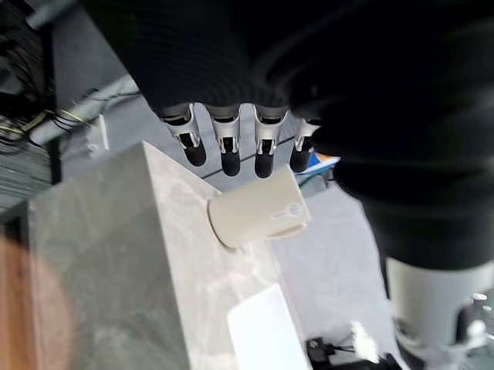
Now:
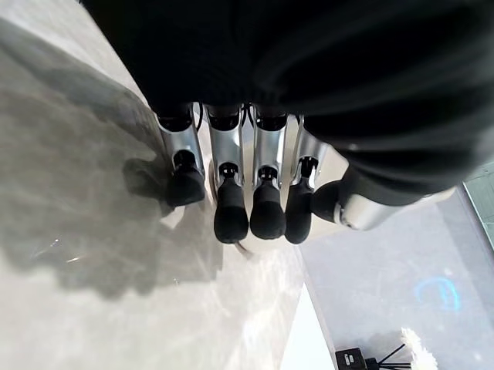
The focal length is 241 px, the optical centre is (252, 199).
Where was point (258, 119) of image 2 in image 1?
on the gripper
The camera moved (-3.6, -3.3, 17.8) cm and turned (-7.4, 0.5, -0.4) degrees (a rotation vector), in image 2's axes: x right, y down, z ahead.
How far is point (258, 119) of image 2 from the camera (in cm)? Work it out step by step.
Same point in image 1: it moves with the camera, so can't triangulate
Depth by eye ≈ 11.6 cm
